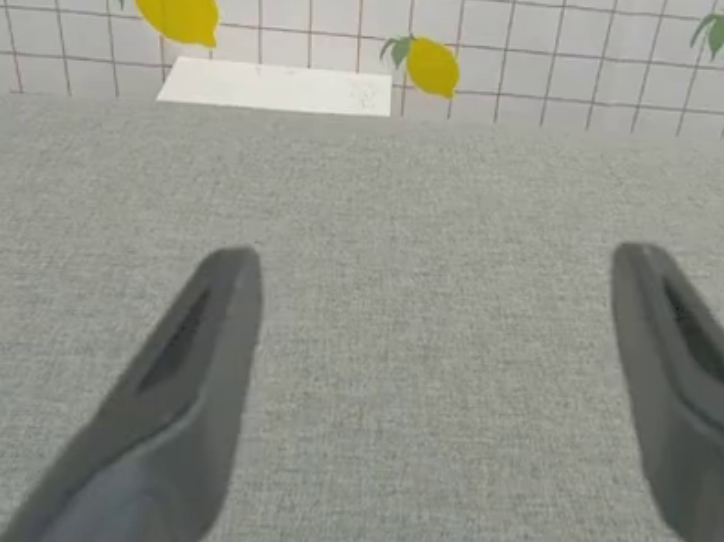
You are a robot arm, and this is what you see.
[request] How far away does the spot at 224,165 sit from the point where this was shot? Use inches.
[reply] 13.8 in
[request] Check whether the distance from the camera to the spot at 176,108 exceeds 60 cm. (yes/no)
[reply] no
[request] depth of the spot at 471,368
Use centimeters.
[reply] 26.5 cm
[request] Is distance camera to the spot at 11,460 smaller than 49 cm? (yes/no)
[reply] yes
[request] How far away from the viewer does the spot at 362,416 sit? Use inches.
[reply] 9.8 in
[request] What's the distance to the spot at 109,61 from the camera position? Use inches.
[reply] 34.7 in
